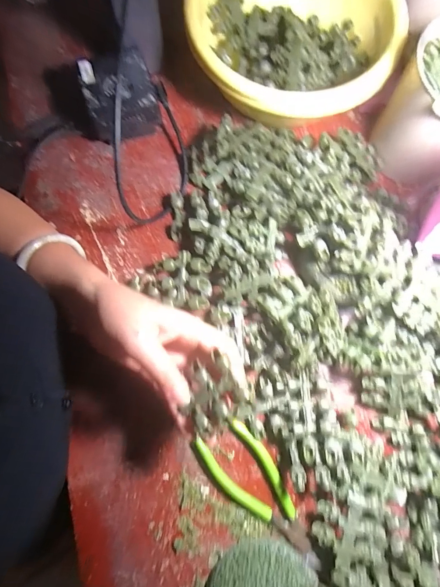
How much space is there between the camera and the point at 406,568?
0.295 m

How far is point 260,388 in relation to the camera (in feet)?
1.133

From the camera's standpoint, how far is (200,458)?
13.18 inches

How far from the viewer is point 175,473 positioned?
0.333 m

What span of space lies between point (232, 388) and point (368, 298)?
0.536 ft

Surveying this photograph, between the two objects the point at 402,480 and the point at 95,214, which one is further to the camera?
the point at 95,214

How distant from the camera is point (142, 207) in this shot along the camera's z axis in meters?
0.392

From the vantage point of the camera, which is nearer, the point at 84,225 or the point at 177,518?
the point at 177,518

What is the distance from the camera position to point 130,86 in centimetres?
36.3

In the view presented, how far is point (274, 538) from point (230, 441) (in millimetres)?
95

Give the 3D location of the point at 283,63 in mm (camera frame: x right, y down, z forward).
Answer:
(67, -243, 354)

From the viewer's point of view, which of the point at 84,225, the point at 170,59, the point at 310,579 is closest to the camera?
the point at 310,579

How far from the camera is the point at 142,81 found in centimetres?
36.8

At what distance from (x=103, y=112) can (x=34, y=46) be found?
178mm

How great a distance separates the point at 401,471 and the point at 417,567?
0.245ft

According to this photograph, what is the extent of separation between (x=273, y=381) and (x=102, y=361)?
17.3cm

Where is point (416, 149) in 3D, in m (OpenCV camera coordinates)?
(0.208, -0.152, 0.355)

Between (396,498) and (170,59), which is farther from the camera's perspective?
(170,59)

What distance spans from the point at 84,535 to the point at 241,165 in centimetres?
41.1

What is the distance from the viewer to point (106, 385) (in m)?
0.338

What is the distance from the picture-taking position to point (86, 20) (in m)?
1.287

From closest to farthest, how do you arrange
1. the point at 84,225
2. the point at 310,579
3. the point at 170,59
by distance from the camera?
1. the point at 310,579
2. the point at 84,225
3. the point at 170,59

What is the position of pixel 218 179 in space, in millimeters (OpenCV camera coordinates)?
(-2, -131, 386)
